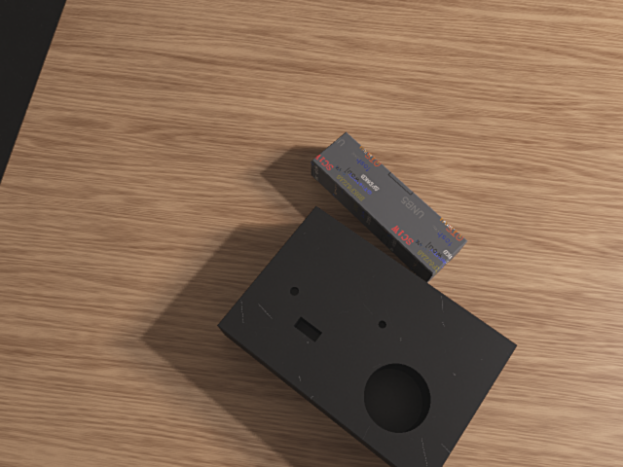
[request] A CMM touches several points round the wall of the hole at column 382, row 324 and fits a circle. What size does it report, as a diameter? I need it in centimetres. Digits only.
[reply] 0.5
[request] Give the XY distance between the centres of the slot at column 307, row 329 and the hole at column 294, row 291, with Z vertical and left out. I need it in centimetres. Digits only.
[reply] 2.4
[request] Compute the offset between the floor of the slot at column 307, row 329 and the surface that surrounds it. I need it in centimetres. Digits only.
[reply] 1.1
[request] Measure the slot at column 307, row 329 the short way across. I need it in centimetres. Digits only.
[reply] 0.7
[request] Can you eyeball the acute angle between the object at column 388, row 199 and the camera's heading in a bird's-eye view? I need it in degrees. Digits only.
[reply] 43
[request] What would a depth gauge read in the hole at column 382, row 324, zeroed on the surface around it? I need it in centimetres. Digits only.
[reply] 0.5
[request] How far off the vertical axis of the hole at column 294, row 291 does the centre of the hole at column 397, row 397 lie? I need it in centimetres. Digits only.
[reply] 8.4
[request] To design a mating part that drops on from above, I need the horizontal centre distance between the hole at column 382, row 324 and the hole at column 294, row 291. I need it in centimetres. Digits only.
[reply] 5.5
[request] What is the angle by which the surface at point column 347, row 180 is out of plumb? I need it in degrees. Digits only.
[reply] 90
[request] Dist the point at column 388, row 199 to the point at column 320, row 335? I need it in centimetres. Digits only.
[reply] 10.1
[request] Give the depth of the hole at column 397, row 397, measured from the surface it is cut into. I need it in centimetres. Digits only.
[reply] 2.4
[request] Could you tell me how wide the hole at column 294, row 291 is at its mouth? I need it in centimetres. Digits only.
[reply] 0.5
